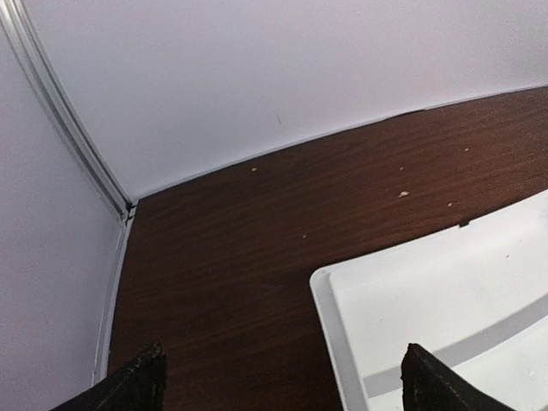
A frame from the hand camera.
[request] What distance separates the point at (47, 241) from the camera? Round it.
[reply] 11 in
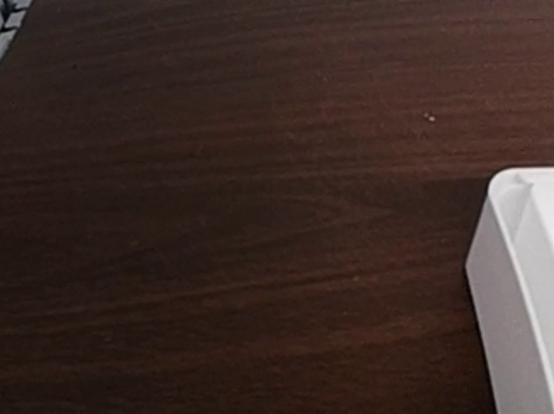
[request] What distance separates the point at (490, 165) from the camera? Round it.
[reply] 9 in
